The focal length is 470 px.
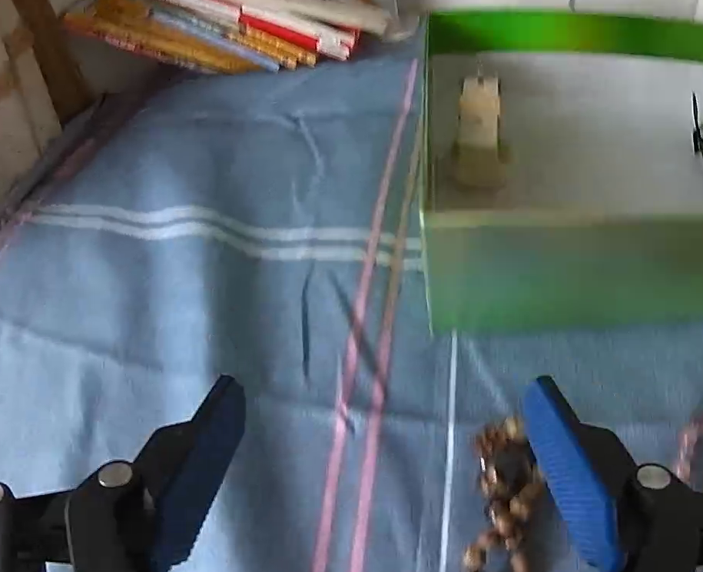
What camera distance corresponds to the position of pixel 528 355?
0.194 m

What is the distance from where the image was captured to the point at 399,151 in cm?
29.4

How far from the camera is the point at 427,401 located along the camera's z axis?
191 millimetres

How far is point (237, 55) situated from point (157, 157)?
0.418 ft

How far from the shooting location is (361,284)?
9.22 inches

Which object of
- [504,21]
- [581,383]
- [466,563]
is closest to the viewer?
[466,563]

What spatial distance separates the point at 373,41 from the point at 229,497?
0.394 meters

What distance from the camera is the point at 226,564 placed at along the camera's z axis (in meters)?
0.159

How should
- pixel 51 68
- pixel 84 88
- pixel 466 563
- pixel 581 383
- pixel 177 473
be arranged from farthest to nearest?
pixel 84 88
pixel 51 68
pixel 581 383
pixel 466 563
pixel 177 473

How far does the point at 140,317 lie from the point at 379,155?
0.177 meters

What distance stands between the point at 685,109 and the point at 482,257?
0.263m

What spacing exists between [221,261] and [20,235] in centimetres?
22.3

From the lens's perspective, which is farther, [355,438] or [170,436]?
[355,438]

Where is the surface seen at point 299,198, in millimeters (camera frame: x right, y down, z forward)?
(-32, -53, 284)

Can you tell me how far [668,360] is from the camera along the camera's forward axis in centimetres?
17.5

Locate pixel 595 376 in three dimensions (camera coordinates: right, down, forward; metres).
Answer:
(0.103, 0.040, 0.181)

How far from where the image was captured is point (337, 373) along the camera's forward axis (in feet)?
0.679

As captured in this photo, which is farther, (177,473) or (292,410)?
(292,410)

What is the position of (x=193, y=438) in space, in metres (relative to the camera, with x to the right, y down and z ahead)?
(-0.032, 0.030, 0.087)

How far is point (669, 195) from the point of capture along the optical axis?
0.230 m

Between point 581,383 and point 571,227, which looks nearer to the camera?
point 571,227

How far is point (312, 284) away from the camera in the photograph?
0.791ft

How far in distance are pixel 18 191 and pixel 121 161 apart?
11.6cm
